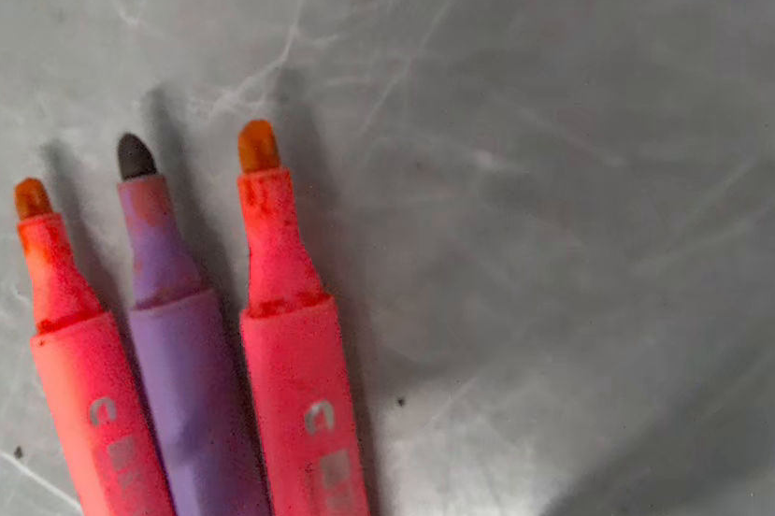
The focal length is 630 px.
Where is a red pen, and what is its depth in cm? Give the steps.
Pixel: (307, 437)
Endpoints: (269, 490), (362, 474)
Size in pixels = √((362 − 269)² + (490 − 474)²) = 94 px
Physical size ≈ 1.5 cm
Distance from the camera = focal length × physical size ÷ size in pixels = 630 × 1.5 ÷ 94 = 10.1 cm
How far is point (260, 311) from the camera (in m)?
0.098
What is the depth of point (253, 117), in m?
0.104
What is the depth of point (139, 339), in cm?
10.9
